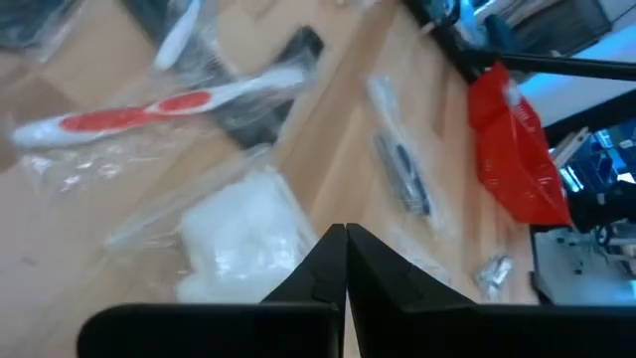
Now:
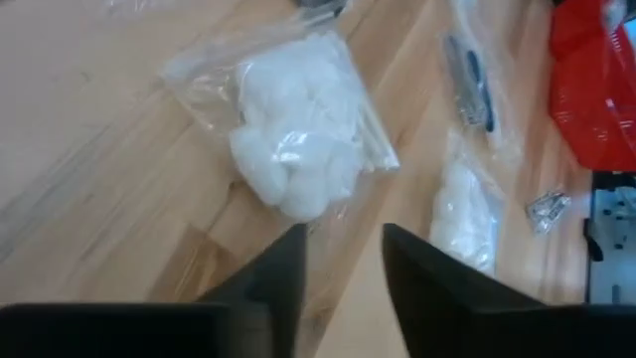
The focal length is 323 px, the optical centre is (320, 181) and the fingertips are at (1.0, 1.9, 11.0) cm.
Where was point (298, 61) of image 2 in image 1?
[238, 203]
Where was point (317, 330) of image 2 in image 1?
out of view
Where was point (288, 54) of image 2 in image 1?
[228, 198]
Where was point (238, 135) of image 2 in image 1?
[184, 287]
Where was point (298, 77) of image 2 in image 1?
[239, 219]
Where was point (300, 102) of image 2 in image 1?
[243, 244]
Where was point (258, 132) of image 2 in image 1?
[204, 280]
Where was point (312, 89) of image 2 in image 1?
[253, 229]
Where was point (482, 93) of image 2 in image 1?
[415, 183]
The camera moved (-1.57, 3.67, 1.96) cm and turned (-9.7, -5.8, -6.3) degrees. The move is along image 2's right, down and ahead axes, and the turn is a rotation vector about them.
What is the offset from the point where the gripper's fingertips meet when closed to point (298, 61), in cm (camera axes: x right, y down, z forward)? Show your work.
Match in image 1: (238, 203)
Lens distortion: small
Corrected for the turn = (238, 203) rotated by (9.7, 5.8, 6.3) degrees = (273, 141)
Parallax in y = 141 - 61 = 80 px
Pixels from centre = 141 - 181 = -40 px
Depth = (focal length * move down - pixels from centre * move ahead) / parallax = (323 * 3.67 - (-40) * 1.96) / 80 = (1185.41 - (-78.4)) / 80 = 1263.81 / 80 = 15.8 cm
Right of the camera = (x - centre x) * depth / focal length = (298 - 320) * 15.8 / 323 = -1.1 cm
Down from the camera = (y - centre y) * depth / focal length = (61 - 181) * 15.8 / 323 = -5.9 cm
From the fingertips = (right, down, depth) - fingertips = (-1.1, -5.9, 15.8) - (1.0, 1.9, 11.0) = (-2.1, -7.8, 4.8) cm
Would closing now pinch that exact spot? no
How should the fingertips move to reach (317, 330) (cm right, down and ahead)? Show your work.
Match in image 1: out of view, so can't triangulate
Estimated depth ≈ 15.6 cm
Right of the camera = (x - centre x) * depth / focal length = (317 - 320) * 15.6 / 323 = -0.1 cm
Down from the camera = (y - centre y) * depth / focal length = (330 - 181) * 15.6 / 323 = 7.2 cm
From the fingertips = (right, down, depth) - fingertips = (-0.1, 7.2, 15.6) - (1.0, 1.9, 11.0) = (-1.1, 5.3, 4.6) cm
Would closing now pinch that exact spot? no
